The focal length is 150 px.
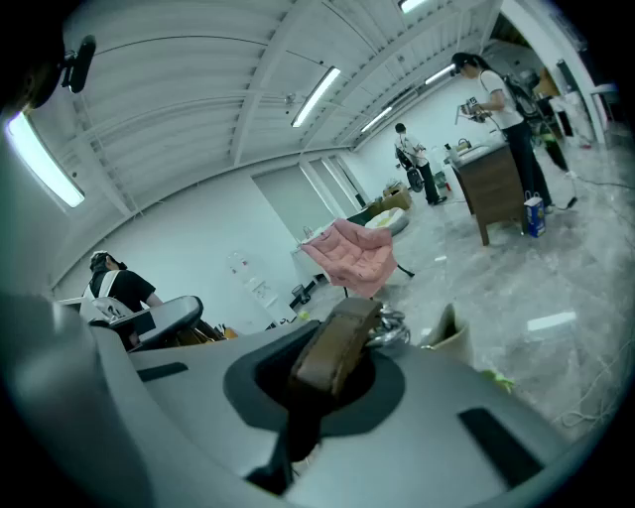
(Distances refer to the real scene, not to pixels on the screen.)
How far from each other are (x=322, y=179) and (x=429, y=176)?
2700 millimetres

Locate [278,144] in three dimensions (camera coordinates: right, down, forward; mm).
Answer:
(-878, -2349, 2796)

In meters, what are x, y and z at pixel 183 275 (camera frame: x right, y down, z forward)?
(-1.891, 0.327, 1.654)

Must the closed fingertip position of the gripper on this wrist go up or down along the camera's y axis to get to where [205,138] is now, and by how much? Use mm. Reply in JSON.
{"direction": "up", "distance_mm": 1648}

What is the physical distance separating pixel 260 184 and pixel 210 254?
1.742m

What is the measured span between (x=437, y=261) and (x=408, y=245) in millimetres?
647

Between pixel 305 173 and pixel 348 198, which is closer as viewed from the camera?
pixel 305 173

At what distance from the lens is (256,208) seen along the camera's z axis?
252.9 cm

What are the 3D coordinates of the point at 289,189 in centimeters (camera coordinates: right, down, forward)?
(-67.1, -143.9, 323.6)

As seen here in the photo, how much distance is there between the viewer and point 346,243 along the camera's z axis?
1.621 meters

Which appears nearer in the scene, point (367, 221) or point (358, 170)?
point (367, 221)

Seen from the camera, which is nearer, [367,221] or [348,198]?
[367,221]

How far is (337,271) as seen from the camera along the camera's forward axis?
1.154m

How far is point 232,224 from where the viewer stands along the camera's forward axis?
87.39 inches

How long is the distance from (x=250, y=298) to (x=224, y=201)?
5.407ft

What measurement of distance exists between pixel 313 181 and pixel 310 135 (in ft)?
3.705

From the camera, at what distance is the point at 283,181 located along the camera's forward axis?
3197mm

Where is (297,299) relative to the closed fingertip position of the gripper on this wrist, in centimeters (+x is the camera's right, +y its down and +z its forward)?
(-36.0, 75.7, 237.4)

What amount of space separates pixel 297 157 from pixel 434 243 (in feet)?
11.757

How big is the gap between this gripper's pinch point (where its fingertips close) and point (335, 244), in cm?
154.1

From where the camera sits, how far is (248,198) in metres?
2.486

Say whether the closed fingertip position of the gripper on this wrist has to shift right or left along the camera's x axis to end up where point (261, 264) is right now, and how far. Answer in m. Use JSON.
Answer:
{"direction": "left", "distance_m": 0.919}

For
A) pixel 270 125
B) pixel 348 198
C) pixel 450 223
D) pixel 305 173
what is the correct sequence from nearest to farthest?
pixel 450 223 < pixel 270 125 < pixel 305 173 < pixel 348 198

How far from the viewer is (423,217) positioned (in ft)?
7.448

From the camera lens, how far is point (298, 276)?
2.661 meters

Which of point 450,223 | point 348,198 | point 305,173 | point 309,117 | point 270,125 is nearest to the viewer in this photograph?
point 450,223

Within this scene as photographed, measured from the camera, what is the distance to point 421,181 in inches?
85.73
